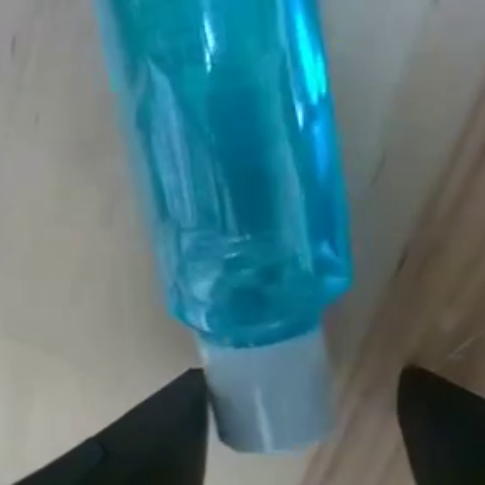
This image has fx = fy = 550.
> need width of the white cap
2.0 cm
> What distance separates the white cap from the camera?
8.8 cm
> Give me the depth of the small blue tube.
7.3 cm
